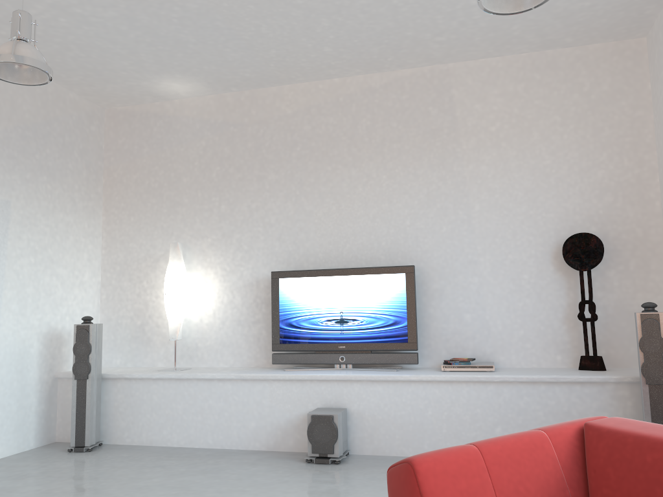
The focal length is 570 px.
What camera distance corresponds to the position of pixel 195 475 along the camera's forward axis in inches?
165

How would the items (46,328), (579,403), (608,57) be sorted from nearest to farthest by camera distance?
1. (579,403)
2. (608,57)
3. (46,328)

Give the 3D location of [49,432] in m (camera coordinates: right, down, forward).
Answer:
(-2.65, 1.73, 5.40)

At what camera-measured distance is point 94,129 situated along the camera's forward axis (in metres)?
6.27

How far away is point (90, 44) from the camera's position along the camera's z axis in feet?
16.2

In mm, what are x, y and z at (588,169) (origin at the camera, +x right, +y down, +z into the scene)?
(2254, -696, 5041)

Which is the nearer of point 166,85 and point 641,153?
point 641,153

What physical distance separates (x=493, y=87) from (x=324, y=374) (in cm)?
304

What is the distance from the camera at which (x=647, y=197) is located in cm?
489

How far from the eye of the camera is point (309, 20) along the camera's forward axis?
4.61 meters

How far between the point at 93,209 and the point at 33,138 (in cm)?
102

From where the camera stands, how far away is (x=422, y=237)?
5362mm

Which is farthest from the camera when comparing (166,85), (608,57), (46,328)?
(166,85)

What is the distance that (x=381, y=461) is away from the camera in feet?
14.7

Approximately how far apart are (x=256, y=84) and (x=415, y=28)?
1.82m

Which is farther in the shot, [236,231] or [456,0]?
[236,231]

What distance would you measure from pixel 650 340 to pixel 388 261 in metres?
2.28

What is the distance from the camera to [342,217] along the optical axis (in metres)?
5.59

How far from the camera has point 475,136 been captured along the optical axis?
5332mm

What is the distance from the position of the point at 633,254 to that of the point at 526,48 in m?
2.05

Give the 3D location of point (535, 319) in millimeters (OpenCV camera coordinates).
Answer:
(1782, 620, 5024)

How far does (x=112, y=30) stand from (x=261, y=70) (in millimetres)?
1394

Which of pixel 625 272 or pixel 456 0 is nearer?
pixel 456 0
